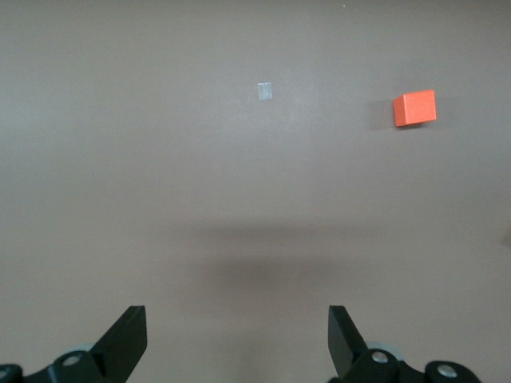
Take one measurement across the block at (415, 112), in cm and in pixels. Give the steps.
Physical size ≈ 4.9 cm
Opposite edges: (412, 93), (417, 123)
Apparent size = √((417 − 412)² + (123 − 93)²) = 30 px
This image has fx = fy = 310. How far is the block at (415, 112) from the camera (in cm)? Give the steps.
Depth = focal length × physical size ÷ apparent size = 310 × 4.9 ÷ 30 = 50.6 cm
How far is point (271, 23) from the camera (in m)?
0.539
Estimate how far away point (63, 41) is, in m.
0.568
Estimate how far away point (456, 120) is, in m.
0.539
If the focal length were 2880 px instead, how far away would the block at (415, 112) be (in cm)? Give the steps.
Depth = focal length × physical size ÷ apparent size = 2880 × 4.9 ÷ 30 = 470.4 cm
